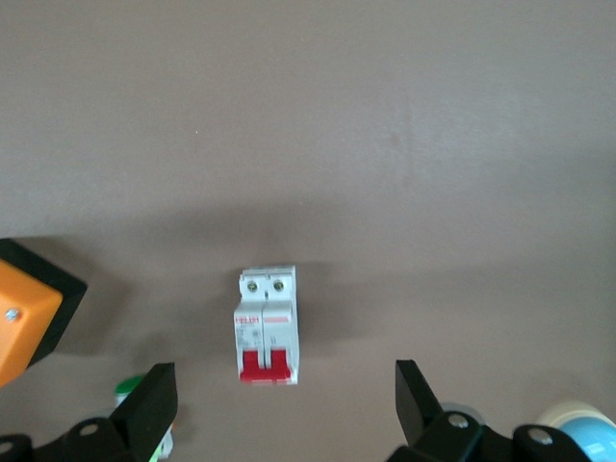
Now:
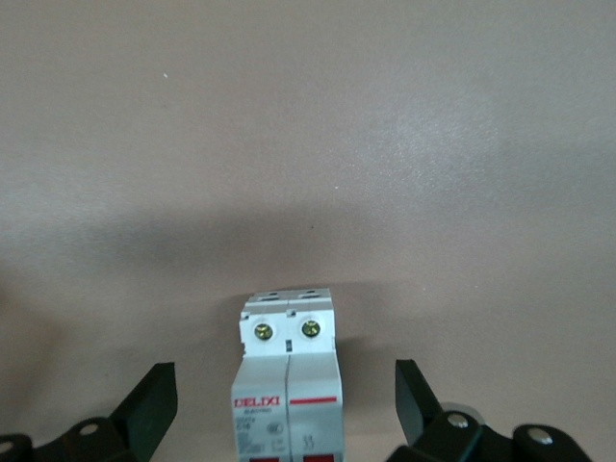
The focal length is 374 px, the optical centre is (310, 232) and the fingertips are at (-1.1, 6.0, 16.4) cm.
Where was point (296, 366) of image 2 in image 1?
[269, 305]
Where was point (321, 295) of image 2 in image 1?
[288, 268]
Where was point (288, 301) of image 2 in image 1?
[267, 270]
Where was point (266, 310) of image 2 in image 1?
[254, 275]
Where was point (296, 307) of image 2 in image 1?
[271, 274]
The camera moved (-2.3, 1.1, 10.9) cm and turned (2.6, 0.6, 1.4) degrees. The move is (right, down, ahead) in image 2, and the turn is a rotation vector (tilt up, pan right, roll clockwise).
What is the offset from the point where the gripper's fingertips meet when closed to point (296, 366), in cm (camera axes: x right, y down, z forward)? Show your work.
In image 1: (269, 305)
Lens distortion: small
With the camera's turn undone = (269, 305) rotated by (-2.6, -0.6, -1.4) degrees = (267, 324)
Shift in y = 324 - 366 = -42 px
Pixels from centre = 324 - 232 = 92 px
Depth = (focal length * move down - pixels from centre * move ahead) / shift = (374 * 1.1 - 92 * 10.9) / (-42) = (411.4 - 1002.8) / (-42) = -591.4 / (-42) = 14.1 cm
Right of the camera = (x - centre x) * depth / focal length = (296 - 310) * 14.1 / 374 = -0.5 cm
Down from the camera = (y - centre y) * depth / focal length = (366 - 232) * 14.1 / 374 = 5.1 cm
Offset = (right, down, depth) - fingertips = (-0.5, 5.1, 14.1) - (-1.1, 6.0, 16.4) = (0.6, -0.9, -2.3) cm
Between the fingers? maybe
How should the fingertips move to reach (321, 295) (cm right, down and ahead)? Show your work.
In image 1: (288, 268)
Lens distortion: small
With the camera's turn undone = (288, 268) rotated by (-2.6, -0.6, -1.4) degrees = (285, 286)
Shift in x = 285 - 321 = -36 px
Pixels from centre = 285 - 310 = -25 px
Depth = (focal length * move right - pixels from centre * move ahead) / shift = (374 * (-2.3) - (-25) * 10.9) / (-36) = (-860.2 - (-272.5)) / (-36) = -587.7 / (-36) = 16.3 cm
Right of the camera = (x - centre x) * depth / focal length = (321 - 310) * 16.3 / 374 = 0.5 cm
Down from the camera = (y - centre y) * depth / focal length = (295 - 232) * 16.3 / 374 = 2.7 cm
Offset = (right, down, depth) - fingertips = (0.5, 2.7, 16.3) - (-1.1, 6.0, 16.4) = (1.6, -3.3, -0.1) cm
Between the fingers? no
